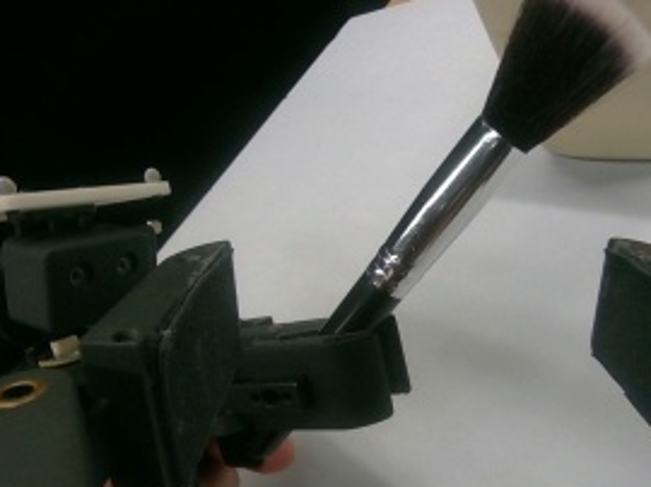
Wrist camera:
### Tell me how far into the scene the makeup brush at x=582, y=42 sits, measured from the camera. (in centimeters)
9 centimeters.

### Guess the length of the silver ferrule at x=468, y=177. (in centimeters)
4 centimeters.

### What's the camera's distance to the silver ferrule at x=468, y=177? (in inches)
5 inches.

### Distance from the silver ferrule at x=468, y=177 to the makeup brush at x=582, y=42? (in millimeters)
34 millimeters.

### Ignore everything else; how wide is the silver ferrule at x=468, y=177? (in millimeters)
12 millimeters.

